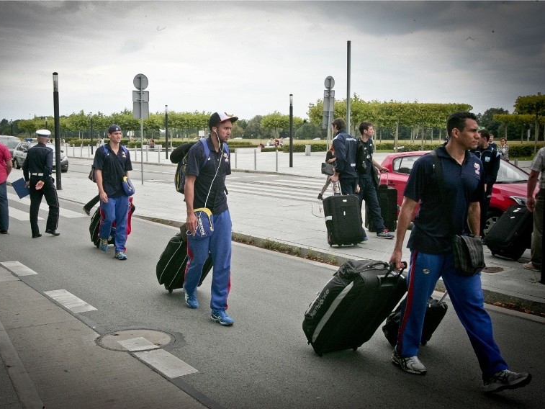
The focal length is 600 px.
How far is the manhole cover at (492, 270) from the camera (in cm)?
748.4
